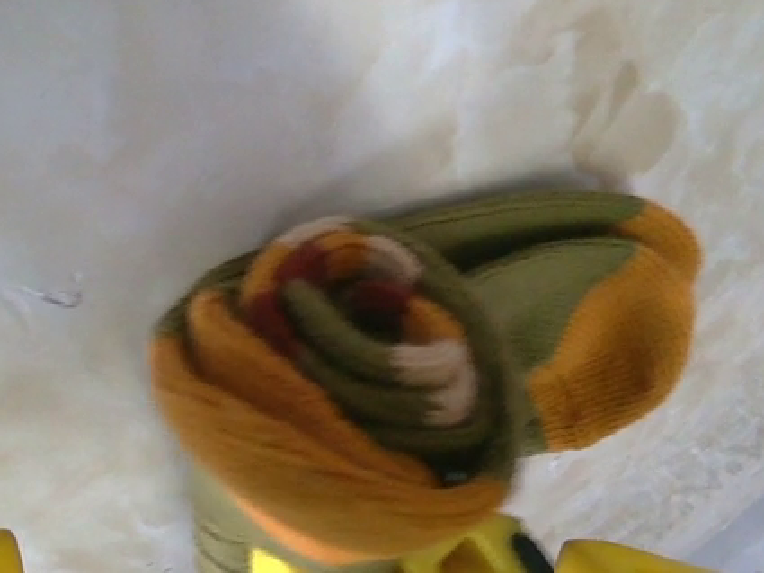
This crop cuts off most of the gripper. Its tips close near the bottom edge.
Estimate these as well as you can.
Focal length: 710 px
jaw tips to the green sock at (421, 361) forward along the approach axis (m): 0.02
